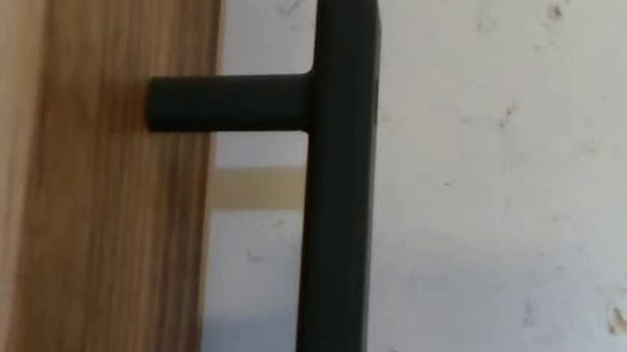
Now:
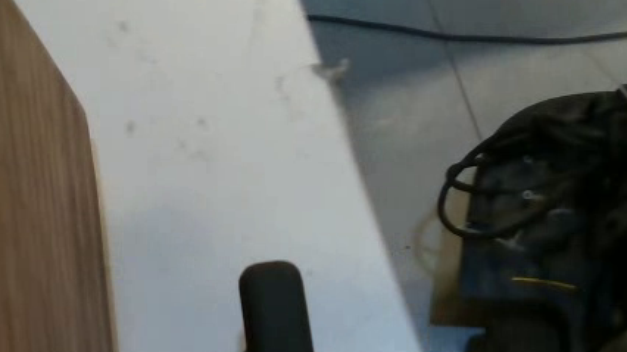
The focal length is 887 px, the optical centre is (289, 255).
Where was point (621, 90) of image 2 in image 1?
out of view
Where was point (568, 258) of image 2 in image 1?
out of view
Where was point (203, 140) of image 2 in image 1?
out of view
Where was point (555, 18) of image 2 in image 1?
out of view
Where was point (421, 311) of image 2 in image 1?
out of view
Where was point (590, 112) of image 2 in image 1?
out of view
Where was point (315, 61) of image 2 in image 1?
out of view
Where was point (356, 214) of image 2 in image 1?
out of view
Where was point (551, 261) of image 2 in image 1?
out of view
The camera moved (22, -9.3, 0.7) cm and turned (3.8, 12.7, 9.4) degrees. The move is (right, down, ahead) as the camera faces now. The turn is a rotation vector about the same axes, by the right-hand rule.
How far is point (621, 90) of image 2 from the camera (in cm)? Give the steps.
Match in image 1: out of view, so can't triangulate
Depth ≈ 70.6 cm
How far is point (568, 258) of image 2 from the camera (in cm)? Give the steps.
Match in image 1: out of view, so can't triangulate
Depth ≈ 70.2 cm
